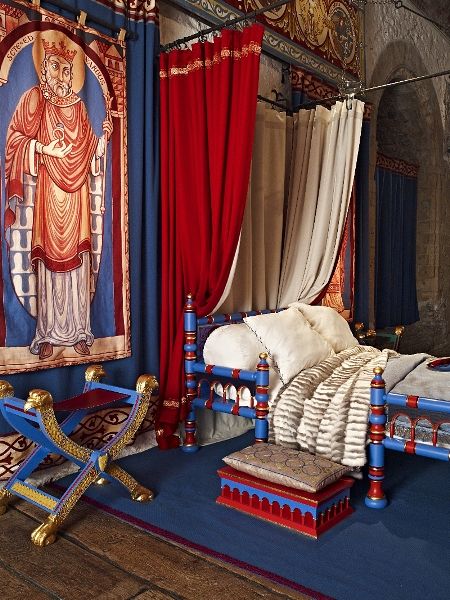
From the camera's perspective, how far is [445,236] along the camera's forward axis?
310 inches

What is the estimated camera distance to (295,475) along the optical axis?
2.66 meters

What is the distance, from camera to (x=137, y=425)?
297cm

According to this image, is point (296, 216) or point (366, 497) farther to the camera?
point (296, 216)

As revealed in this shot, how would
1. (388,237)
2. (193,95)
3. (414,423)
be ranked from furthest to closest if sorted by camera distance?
(388,237) → (193,95) → (414,423)

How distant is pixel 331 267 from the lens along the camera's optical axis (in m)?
4.45

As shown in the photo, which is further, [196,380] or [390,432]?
[196,380]

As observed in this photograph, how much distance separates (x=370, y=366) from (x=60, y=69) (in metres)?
2.55

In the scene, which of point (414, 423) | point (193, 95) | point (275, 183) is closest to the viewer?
point (414, 423)

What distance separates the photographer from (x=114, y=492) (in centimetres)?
307

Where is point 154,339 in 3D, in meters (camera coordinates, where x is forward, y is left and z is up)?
(3.72, 0.46, -0.26)

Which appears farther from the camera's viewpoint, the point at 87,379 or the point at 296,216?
the point at 296,216

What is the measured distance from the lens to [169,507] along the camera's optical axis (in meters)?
2.90

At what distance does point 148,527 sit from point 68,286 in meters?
1.39

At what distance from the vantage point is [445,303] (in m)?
7.93

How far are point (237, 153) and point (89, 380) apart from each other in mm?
1545

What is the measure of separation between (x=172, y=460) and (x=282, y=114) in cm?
276

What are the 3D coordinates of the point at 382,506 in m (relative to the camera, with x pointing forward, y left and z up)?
(2.92, -0.80, -1.05)

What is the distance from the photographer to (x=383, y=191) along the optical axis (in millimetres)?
6898

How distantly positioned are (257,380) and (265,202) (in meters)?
1.74

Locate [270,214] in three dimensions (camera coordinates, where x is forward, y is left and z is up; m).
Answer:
(4.52, -0.36, 0.67)

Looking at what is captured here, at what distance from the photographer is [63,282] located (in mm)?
3248

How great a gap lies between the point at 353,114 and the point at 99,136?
187cm
